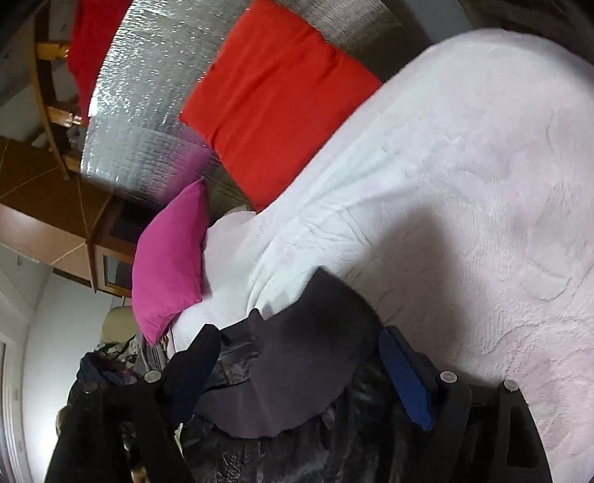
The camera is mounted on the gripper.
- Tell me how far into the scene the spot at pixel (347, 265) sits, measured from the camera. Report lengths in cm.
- Depth: 25.1 centimeters.
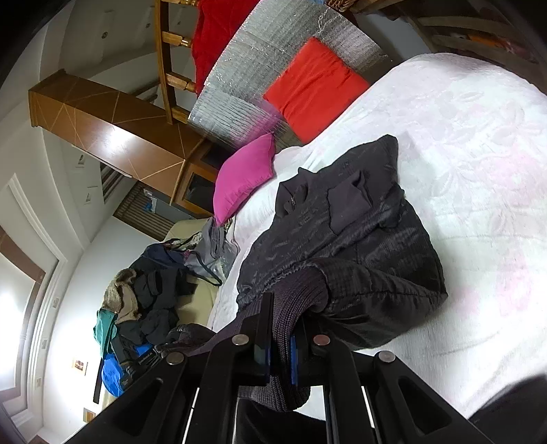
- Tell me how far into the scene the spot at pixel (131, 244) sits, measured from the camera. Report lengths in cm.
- Depth: 345.3 centimeters.
